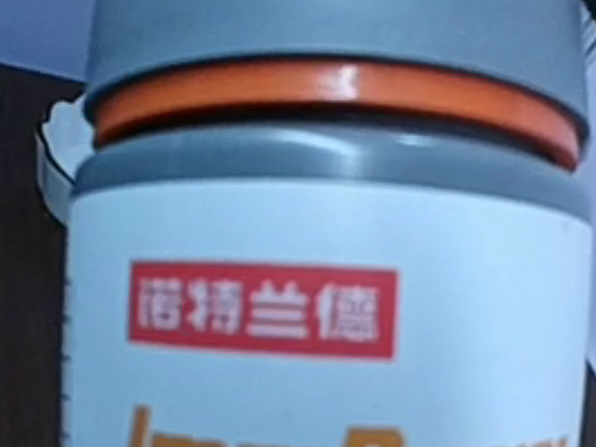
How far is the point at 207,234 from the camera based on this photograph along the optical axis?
0.176 feet

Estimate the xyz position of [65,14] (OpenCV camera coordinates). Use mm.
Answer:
(-202, -188, 629)

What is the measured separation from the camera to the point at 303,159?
53 mm

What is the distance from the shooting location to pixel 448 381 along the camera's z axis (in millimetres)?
53

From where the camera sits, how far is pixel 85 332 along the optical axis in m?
0.060

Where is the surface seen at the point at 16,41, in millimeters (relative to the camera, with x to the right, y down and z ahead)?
(-246, -166, 627)

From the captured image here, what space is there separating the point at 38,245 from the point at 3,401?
0.121 metres

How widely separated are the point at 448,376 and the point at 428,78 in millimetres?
22

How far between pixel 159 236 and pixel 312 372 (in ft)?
0.050

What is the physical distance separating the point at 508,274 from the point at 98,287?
0.105ft

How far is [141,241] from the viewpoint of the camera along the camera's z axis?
0.185 ft

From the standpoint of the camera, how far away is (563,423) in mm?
60

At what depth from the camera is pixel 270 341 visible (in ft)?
0.170

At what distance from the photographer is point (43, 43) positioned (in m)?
0.639

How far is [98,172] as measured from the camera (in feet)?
0.201

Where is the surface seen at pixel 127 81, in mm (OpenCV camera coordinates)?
(-14, -12, 63)

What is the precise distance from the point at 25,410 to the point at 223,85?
339mm

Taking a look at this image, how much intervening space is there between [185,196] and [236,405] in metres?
0.015
